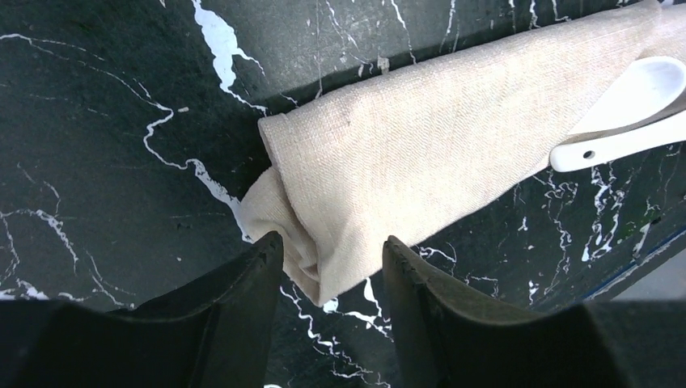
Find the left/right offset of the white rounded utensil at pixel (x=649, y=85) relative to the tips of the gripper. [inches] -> 6.6 inches to the right
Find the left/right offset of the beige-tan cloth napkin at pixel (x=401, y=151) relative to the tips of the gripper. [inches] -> 1.2 inches to the right
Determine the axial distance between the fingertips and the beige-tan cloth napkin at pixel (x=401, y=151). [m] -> about 0.031 meters
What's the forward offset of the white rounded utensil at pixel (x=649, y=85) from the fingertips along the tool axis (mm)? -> about 80 millimeters
